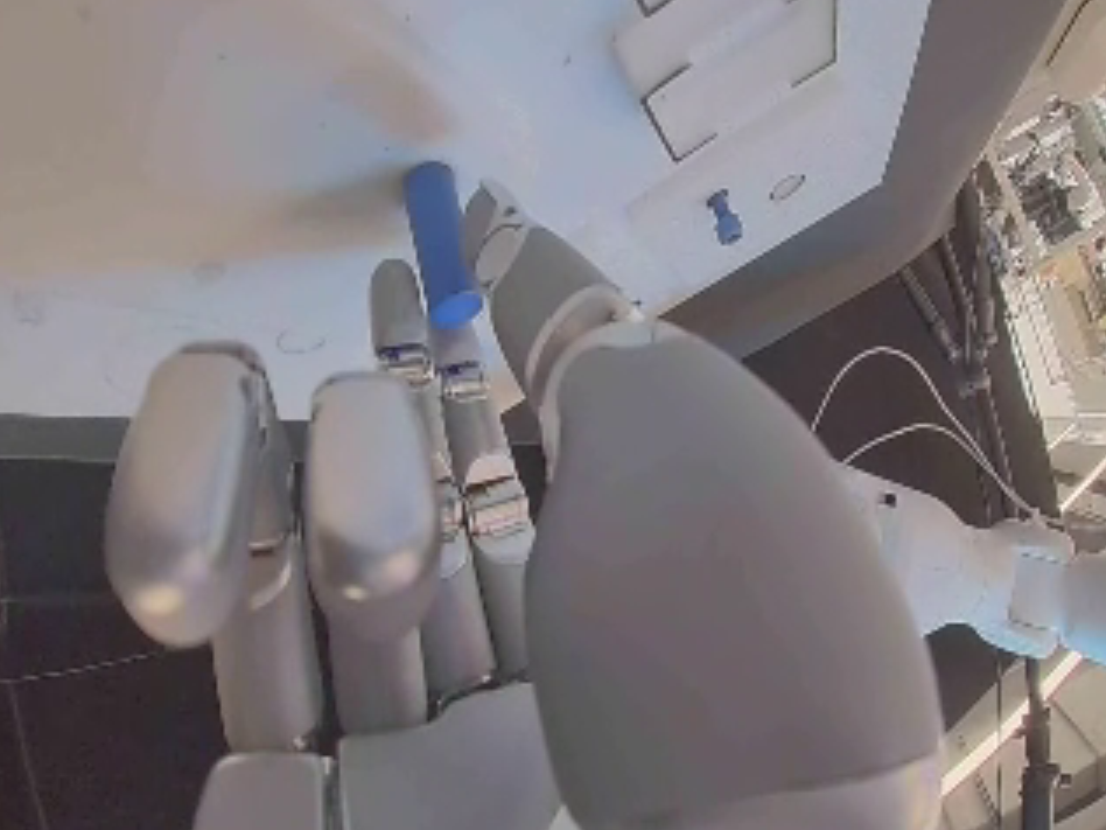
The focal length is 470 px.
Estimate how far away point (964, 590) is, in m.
0.347
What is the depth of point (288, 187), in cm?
12.5
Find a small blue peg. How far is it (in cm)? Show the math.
Location: (439, 243)
Edges: (423, 163), (458, 331)
Apparent size = √((458 − 423)² + (331 − 163)²) = 172 px
Physical size ≈ 4.6 cm
Depth = focal length × physical size / apparent size = 470 × 4.6 / 172 = 12.6 cm
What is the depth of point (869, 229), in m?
0.389
